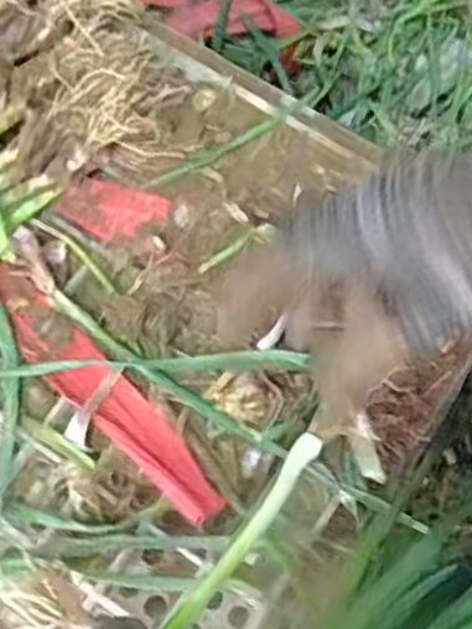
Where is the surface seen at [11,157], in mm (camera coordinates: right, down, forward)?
(-127, -89, 493)

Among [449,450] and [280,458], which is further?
[449,450]

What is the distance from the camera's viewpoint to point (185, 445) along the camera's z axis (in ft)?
1.49

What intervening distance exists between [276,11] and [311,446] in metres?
0.60

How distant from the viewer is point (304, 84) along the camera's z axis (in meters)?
0.84

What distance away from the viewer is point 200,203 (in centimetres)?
51.0

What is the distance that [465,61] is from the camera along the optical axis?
765 mm

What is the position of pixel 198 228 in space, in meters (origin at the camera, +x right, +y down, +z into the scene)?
(-0.021, -0.051, 0.507)

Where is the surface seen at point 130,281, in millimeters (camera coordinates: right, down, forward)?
(-62, -19, 505)

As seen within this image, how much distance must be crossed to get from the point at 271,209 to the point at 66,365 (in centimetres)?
14.8

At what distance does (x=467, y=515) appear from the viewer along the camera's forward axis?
74.0 cm

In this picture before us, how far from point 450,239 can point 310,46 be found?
1.963ft

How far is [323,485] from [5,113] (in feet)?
0.93

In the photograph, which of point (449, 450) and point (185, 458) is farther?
point (449, 450)

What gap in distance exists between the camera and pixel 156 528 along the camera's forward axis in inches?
17.90

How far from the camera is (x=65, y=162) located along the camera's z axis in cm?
49.3

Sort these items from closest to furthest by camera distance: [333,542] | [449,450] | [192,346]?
[333,542] < [192,346] < [449,450]

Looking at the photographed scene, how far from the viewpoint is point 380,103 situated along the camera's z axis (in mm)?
801

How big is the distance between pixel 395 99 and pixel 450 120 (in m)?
0.06

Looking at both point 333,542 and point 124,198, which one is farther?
point 124,198

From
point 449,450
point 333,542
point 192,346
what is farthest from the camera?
point 449,450

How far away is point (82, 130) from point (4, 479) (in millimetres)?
203

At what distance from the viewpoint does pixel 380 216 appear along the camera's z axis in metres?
0.29
